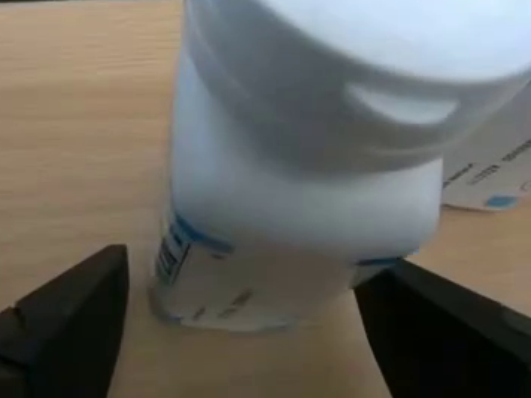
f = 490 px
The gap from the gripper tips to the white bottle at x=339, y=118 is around 0.07 metres.
